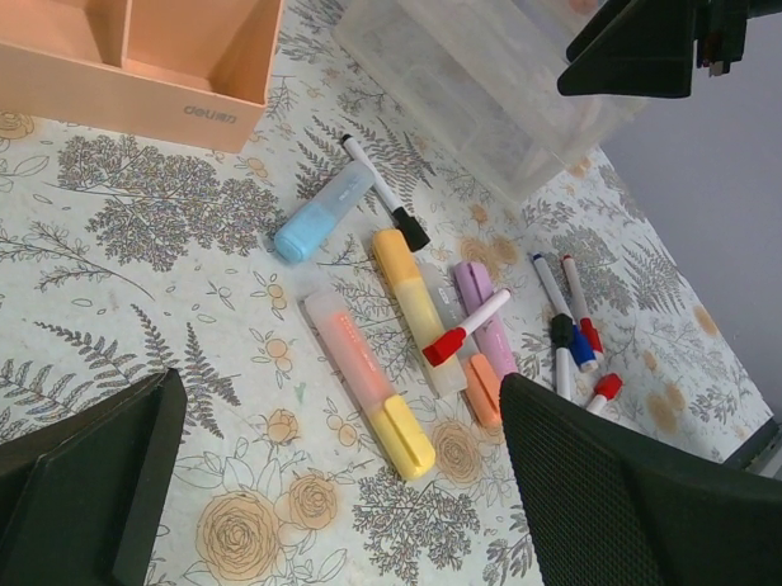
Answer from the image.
* **gripper advance to level with the red-capped marker at pixel (607, 387):** 152mm
* **the pink highlighter at pixel (472, 275) distance from lens:** 401mm
* **jaw tips to the orange highlighter at pixel (409, 449) forward along the gripper's pointing direction:** 50mm
* **left or right from the jaws to the orange highlighter at pixel (409, 449):** right
* **TCP to the blue pen at pixel (301, 235) along tool axis:** 160mm
* **the pink highlighter at pixel (472, 275) left-right offset from the jaws:** 94mm right
